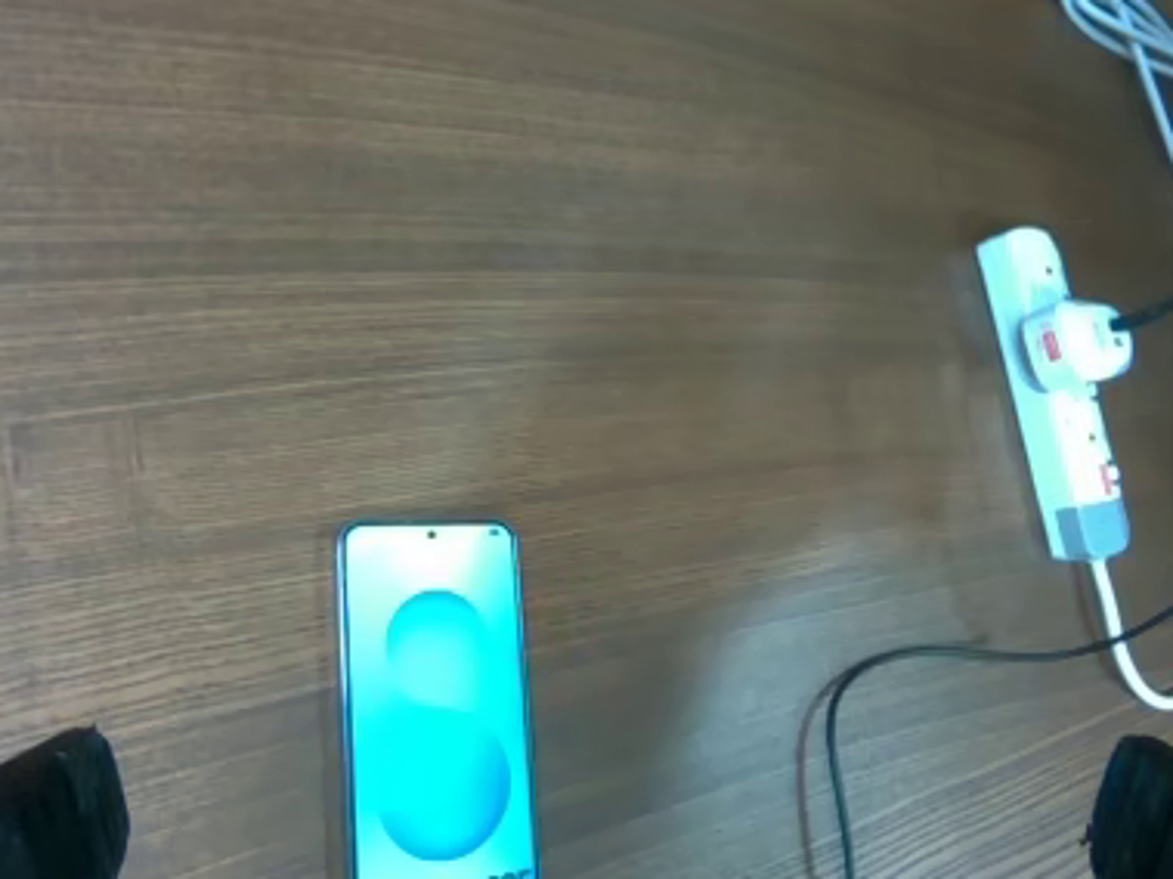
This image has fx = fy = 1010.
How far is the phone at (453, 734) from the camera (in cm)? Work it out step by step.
Physical size ≈ 6.8 cm
Edges: (346, 738), (529, 732)
Size in pixels = sqrt((529 - 346)^2 + (738 - 732)^2) = 183 px
Depth = focal length * physical size / size in pixels = 1010 * 6.8 / 183 = 37.5 cm
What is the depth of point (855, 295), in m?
0.552
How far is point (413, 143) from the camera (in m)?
0.420
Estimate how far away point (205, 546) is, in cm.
33.8
